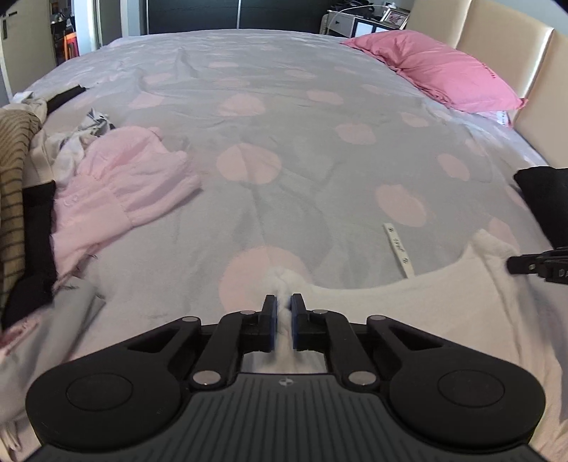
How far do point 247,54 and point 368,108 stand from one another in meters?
0.42

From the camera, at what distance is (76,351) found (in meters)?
0.13

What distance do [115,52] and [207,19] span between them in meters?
1.28

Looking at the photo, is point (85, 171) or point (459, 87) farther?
point (459, 87)

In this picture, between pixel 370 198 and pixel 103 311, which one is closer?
pixel 103 311

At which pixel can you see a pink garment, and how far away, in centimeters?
(121, 192), 20.2 centimeters

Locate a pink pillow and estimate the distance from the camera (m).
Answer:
[437,68], 0.610 m

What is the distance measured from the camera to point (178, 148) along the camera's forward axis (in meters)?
0.29

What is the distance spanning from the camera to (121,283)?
17.4cm

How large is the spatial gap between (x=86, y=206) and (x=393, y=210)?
11.99 inches

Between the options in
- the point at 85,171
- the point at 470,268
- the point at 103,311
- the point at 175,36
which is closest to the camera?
the point at 103,311

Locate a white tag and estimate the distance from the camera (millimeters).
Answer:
(399, 249), 235 millimeters

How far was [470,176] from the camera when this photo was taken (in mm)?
354

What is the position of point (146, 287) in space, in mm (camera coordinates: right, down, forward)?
(-104, 38, 177)

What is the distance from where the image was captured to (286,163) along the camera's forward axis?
29.1 cm

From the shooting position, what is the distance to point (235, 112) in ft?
1.18

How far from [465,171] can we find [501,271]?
20.6 centimetres

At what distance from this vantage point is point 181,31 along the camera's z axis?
5.020ft

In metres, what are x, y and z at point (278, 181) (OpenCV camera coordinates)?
(-0.007, -0.058, 0.271)

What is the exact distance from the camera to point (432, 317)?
194 mm
